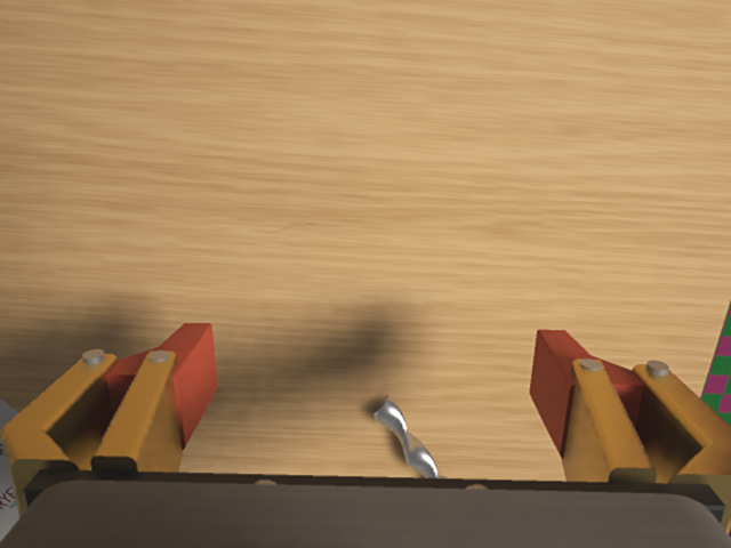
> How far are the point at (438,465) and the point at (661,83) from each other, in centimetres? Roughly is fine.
Approximately 17 cm
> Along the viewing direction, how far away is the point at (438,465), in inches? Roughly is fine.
Approximately 10 in
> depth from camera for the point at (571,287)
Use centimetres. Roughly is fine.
Approximately 22 cm
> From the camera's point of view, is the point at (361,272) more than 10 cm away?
Yes
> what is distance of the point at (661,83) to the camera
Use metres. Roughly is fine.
Approximately 0.19 m
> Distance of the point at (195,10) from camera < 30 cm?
Yes
